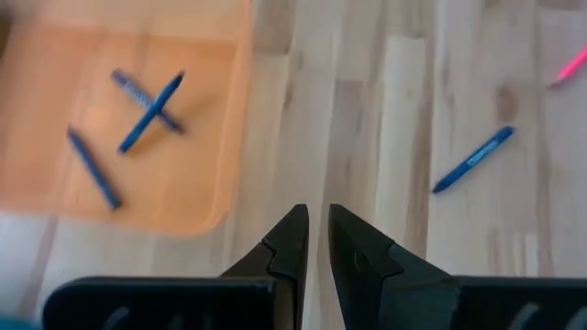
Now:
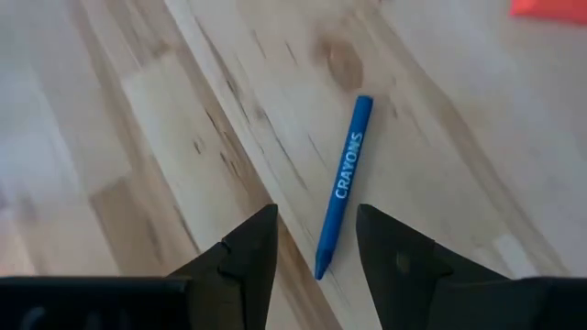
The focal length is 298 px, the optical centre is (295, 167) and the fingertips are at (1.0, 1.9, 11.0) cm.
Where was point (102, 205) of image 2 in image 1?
[341, 92]
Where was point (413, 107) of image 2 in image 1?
[527, 150]
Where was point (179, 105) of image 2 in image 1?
[412, 68]
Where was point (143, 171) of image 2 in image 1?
[373, 88]
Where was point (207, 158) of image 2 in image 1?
[411, 102]
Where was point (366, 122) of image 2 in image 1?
[503, 139]
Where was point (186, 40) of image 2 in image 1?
[435, 40]
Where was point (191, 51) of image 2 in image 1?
[435, 46]
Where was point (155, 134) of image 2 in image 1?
[391, 73]
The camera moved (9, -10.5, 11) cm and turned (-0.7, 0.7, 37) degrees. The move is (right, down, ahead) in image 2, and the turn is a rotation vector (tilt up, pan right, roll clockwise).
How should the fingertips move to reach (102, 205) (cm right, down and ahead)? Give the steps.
Match in image 1: (341, 92)
Lens distortion: small
Without the rotation = (341, 92) rotated by (0.7, -0.7, -37) degrees = (282, 77)
Disparity in x = 282 - 102 = 180 px
Pixels from centre = 282 - 295 = -13 px
Depth = (focal length * move right - pixels from centre * move ahead) / disparity = (298 * 9 - (-13) * 11) / 180 = (2682 - (-143)) / 180 = 2825 / 180 = 15.7 cm
Right of the camera = (x - centre x) * depth / focal length = (102 - 295) * 15.7 / 298 = -10.2 cm
Down from the camera = (y - centre y) * depth / focal length = (205 - 167) * 15.7 / 298 = 2.0 cm
From the fingertips = (right, down, depth) - fingertips = (-10.2, 2.0, 15.7) - (1.0, 1.9, 11.0) = (-11.2, 0.1, 4.7) cm
If I closed now, would that point be between the fingertips? no
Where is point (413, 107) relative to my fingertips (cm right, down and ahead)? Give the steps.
Match in image 1: (527, 150)
Lens distortion: small
Without the rotation = (527, 150) rotated by (0.7, -0.7, -37) degrees = (465, 12)
Disparity in y = 12 - 107 = -95 px
Pixels from centre = 12 - 167 = -155 px
Depth = (focal length * move down - pixels from centre * move ahead) / disparity = (298 * (-10.5) - (-155) * 11) / (-95) = (-3129 - (-1705)) / (-95) = -1424 / (-95) = 15.0 cm
Right of the camera = (x - centre x) * depth / focal length = (413 - 295) * 15.0 / 298 = 5.9 cm
Down from the camera = (y - centre y) * depth / focal length = (107 - 167) * 15.0 / 298 = -3.0 cm
From the fingertips = (right, down, depth) - fingertips = (5.9, -3.0, 15.0) - (1.0, 1.9, 11.0) = (4.9, -4.9, 4.0) cm
If I closed now, would that point be between the fingertips? no
